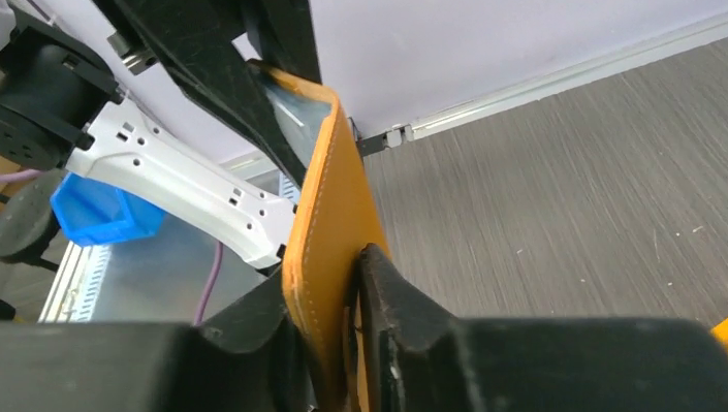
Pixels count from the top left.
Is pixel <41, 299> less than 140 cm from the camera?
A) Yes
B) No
B)
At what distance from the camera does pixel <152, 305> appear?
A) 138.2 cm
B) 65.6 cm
B)
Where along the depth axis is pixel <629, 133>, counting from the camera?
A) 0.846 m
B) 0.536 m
B)
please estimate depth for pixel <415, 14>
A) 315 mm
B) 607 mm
B)
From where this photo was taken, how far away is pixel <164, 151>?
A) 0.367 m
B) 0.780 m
A)
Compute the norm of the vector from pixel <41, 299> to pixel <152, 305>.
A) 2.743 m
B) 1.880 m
B)
